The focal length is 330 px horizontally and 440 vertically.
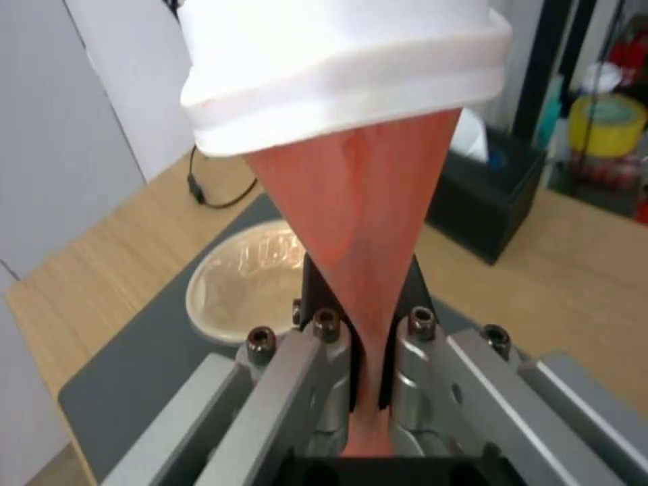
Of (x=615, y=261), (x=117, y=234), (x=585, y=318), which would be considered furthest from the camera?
(x=117, y=234)

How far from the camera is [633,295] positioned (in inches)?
16.40

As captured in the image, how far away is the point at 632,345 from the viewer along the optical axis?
38.1 centimetres

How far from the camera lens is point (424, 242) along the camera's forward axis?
1.681 ft

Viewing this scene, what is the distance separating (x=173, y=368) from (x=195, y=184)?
0.985 feet

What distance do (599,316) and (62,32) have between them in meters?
1.121

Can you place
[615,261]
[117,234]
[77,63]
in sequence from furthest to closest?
[77,63], [117,234], [615,261]

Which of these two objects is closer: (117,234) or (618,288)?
(618,288)

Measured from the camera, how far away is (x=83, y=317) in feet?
1.685

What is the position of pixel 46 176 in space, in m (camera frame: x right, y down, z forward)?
(-0.722, -0.132, 0.843)

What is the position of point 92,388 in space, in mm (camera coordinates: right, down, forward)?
(-313, 144, 438)

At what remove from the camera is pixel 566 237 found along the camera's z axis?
48.2 cm

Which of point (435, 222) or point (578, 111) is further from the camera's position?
point (578, 111)

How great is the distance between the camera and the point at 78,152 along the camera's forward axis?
879 millimetres

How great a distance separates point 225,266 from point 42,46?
71.1 cm

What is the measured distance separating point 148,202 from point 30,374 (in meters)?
0.677

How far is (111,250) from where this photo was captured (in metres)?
0.596

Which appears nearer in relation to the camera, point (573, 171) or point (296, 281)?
point (296, 281)

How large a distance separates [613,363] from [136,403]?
571 millimetres

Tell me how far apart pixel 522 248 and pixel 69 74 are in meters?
1.031

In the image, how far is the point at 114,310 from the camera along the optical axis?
0.515m

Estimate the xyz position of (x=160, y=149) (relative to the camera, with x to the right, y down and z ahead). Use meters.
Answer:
(-0.521, -0.225, 1.035)

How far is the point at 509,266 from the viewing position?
0.466 meters
